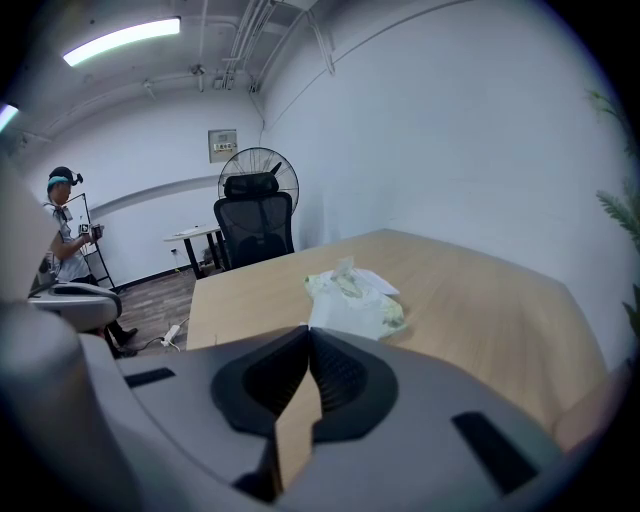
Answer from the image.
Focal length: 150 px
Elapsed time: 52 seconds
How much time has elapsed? 52 seconds
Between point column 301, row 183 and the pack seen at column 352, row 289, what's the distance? Estimated: 1610 mm.
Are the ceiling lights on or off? The ceiling lights are on.
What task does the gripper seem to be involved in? It seems to be reaching toward a crumpled white and green plastic item on the table.
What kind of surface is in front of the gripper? A light wooden table
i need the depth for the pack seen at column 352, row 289 Looks like 238 mm.
